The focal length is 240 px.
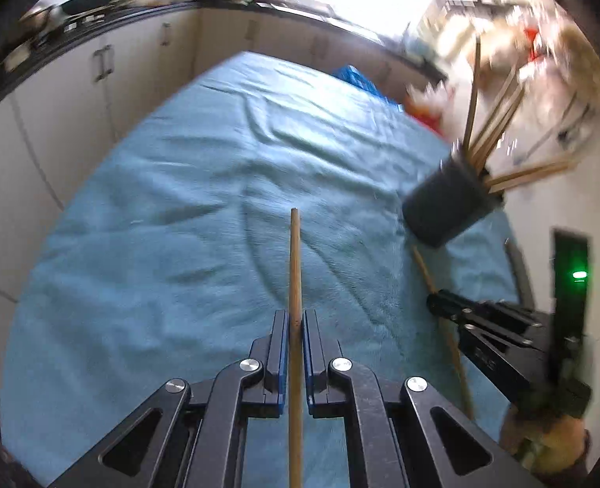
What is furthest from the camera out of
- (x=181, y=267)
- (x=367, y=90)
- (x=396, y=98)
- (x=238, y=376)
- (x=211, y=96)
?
(x=396, y=98)

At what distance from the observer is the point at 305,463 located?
106mm

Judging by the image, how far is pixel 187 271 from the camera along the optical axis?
0.489ft

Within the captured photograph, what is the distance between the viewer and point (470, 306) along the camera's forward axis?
167 mm

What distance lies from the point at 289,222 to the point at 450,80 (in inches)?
56.67

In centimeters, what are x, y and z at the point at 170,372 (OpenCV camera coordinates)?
(-7.6, 7.5, 11.3)

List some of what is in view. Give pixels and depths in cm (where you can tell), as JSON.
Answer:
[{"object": "long wooden stick", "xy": [295, 268]}, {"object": "holder", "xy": [443, 208], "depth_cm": 21.0}, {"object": "blue cloth", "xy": [180, 228], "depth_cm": 16.2}]

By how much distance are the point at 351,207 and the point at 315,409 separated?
197 mm

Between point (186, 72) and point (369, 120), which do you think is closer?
point (369, 120)

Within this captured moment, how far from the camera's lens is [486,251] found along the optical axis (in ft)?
1.00

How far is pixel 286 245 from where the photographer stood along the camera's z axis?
7.32 inches

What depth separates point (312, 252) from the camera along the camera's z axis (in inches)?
7.49

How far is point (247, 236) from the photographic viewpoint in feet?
0.58

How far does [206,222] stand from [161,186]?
2.16 inches

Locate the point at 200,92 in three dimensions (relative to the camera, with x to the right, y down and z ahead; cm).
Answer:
(-13.2, -20.8, 26.1)

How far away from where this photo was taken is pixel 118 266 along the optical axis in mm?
131

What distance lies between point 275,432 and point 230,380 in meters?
0.09

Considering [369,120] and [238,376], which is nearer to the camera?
[238,376]
